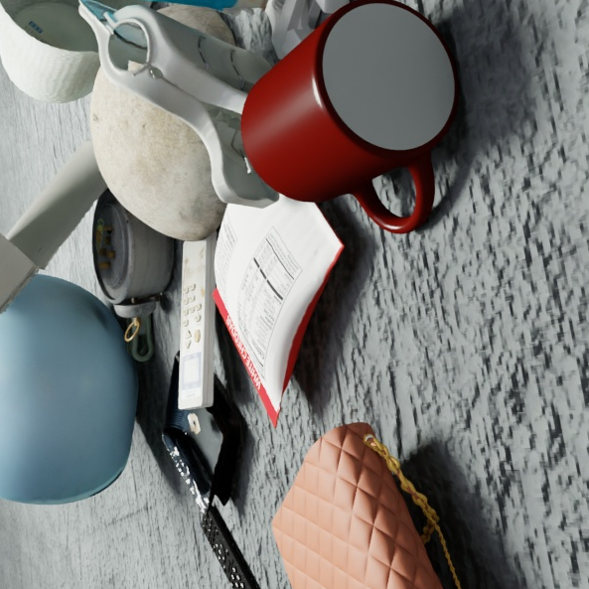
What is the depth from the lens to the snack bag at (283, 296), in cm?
57.8
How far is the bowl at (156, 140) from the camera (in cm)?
67.8
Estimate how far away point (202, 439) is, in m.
0.729
